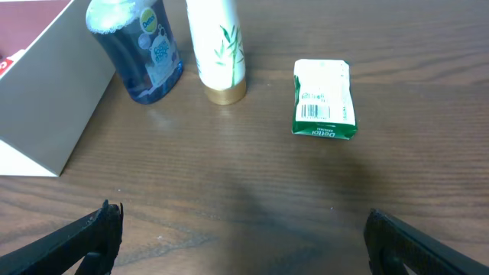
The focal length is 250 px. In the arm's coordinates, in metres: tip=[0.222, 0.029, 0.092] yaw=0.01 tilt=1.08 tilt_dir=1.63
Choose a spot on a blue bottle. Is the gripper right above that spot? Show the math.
Blue bottle: at (127, 25)
Where the gripper would land: (256, 271)
Gap right in the image ≈ -0.101 m
Gap up in the image ≈ 0.177 m
Image right, in the arm's axes = (cos(yaw), sin(yaw)) = (cos(0.01), sin(0.01)) = (1.000, 0.010)
Image up, in the arm's axes = (-sin(yaw), cos(yaw)) = (-0.010, 1.000)
Move = gap right × image right + gap up × image up = -0.101 × (1.000, 0.010) + 0.177 × (-0.010, 1.000) = (-0.103, 0.176) m
Target = tip + move = (0.222, 0.029) + (-0.103, 0.176) = (0.119, 0.205) m
Length of the move = √((-0.103)² + 0.176²) = 0.204 m
Lined up (within 0.02 m)? 0.204 ≥ 0.02, so no
